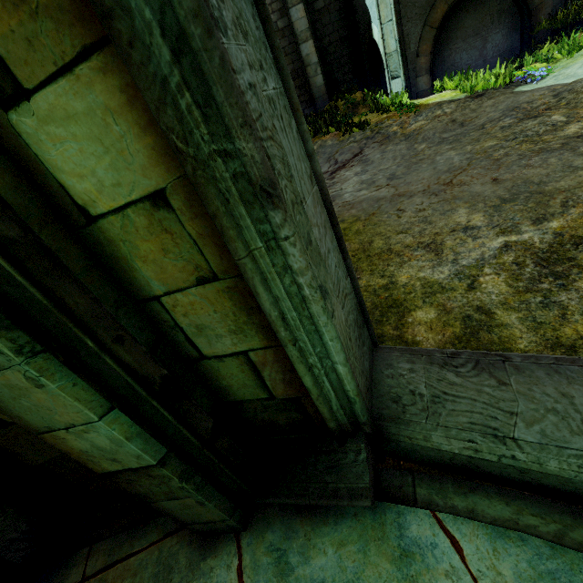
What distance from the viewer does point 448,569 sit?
1.38 metres

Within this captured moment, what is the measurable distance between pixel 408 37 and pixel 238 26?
1035 cm

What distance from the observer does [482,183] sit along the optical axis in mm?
3979

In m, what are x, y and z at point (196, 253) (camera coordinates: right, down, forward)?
(-0.36, -0.14, 1.11)

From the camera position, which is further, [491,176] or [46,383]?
[491,176]

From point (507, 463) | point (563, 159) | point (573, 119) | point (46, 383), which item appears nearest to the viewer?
point (46, 383)

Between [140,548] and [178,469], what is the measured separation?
3.69 feet

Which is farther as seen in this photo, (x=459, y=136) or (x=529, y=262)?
(x=459, y=136)

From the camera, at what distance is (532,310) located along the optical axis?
2.36 meters

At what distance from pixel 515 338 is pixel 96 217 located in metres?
2.76

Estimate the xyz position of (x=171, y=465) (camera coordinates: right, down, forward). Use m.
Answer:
(-0.57, 0.84, 1.40)

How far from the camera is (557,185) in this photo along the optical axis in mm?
3373

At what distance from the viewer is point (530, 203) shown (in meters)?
3.32

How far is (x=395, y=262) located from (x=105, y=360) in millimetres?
3124

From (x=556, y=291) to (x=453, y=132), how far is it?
202 inches

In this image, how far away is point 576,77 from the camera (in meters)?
5.62

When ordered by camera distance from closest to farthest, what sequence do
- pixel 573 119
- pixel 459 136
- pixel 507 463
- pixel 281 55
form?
1. pixel 281 55
2. pixel 507 463
3. pixel 573 119
4. pixel 459 136

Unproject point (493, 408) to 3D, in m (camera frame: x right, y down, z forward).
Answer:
(1.11, 0.65, 1.61)

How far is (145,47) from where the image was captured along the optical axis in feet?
2.35

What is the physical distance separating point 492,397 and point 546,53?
995cm

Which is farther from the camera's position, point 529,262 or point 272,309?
point 529,262

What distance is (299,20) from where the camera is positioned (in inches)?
443

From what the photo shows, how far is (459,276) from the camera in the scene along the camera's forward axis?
9.66 ft
